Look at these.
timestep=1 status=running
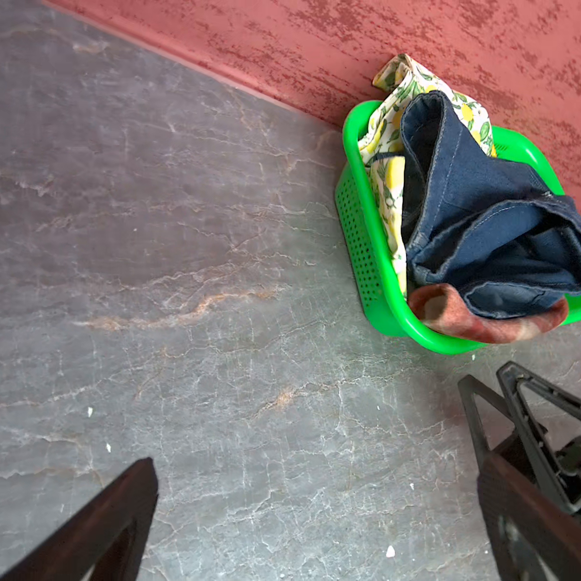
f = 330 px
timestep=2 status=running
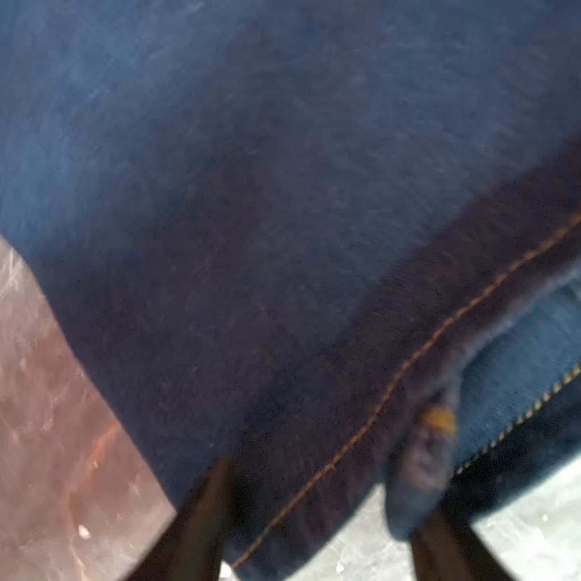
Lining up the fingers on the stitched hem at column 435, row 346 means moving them 3 cm to the right and 4 cm up.
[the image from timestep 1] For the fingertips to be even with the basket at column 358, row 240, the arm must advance 29 cm.
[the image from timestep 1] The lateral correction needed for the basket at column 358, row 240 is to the right.
